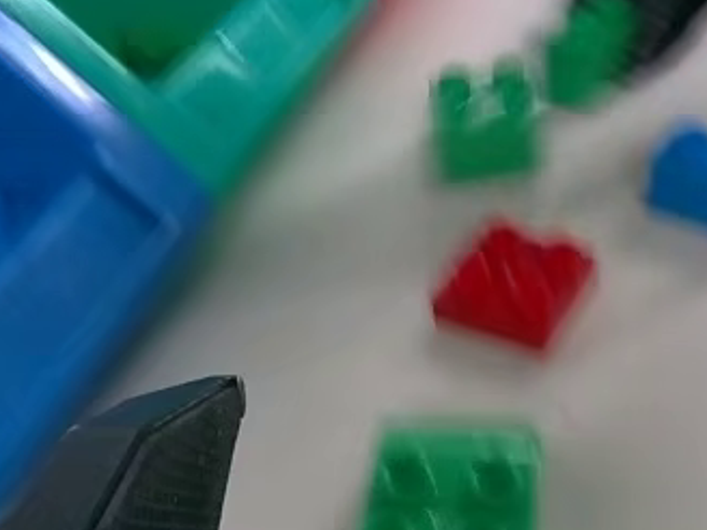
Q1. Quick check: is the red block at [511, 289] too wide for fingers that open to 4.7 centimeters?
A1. No

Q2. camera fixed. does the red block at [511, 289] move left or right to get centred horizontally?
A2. left

